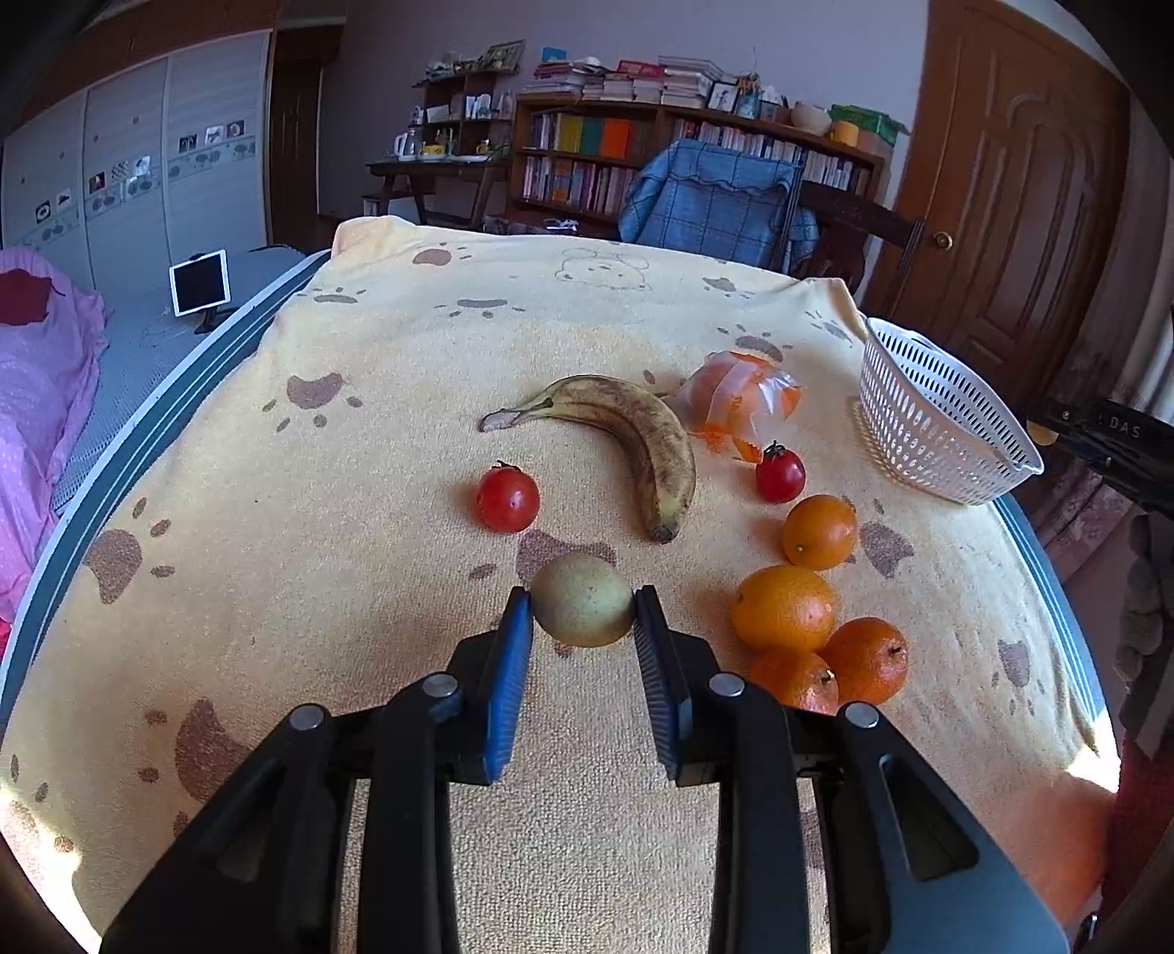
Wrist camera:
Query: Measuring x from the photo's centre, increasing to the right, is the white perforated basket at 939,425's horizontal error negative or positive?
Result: positive
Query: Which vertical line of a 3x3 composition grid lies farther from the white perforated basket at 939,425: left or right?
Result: left
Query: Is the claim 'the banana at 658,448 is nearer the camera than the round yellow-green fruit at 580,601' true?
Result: no
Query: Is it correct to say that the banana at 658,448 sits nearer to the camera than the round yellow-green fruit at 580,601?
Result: no
